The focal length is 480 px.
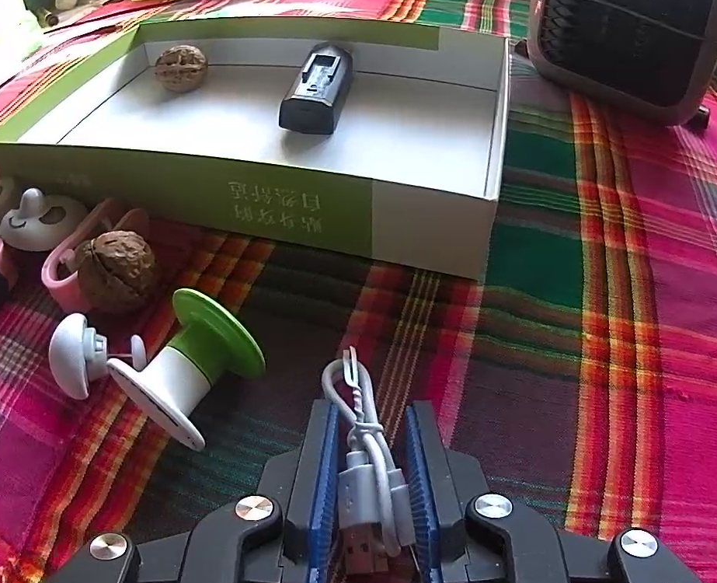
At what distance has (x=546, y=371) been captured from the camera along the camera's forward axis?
0.455 feet

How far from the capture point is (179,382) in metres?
0.113

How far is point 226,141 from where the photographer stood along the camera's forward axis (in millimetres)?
220

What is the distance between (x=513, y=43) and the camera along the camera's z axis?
12.30 inches

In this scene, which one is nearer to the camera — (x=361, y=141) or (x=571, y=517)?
(x=571, y=517)

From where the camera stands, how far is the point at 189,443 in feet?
0.373

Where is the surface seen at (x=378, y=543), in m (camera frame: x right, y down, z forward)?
(0.004, 0.056, 0.096)

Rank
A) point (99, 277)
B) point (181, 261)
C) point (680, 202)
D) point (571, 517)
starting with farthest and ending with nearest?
point (680, 202)
point (181, 261)
point (99, 277)
point (571, 517)

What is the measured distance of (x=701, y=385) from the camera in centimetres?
13.1

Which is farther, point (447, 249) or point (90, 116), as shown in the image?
point (90, 116)

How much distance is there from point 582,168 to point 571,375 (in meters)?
0.117

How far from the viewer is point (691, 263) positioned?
0.167 m

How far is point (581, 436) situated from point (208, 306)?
0.110 metres

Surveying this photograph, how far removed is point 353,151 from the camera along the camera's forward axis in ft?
0.687

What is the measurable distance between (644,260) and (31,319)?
24.4 cm

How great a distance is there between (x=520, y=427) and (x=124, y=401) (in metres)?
0.120

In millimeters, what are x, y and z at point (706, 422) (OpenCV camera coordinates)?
(114, 43, 122)

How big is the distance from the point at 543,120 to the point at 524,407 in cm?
17.1

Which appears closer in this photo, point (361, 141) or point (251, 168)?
point (251, 168)

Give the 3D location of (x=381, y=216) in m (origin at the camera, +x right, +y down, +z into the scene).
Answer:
(0.007, -0.024, 0.150)

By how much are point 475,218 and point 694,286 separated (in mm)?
103

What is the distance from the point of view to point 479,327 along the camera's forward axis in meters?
0.149

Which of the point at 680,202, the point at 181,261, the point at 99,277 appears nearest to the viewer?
the point at 99,277
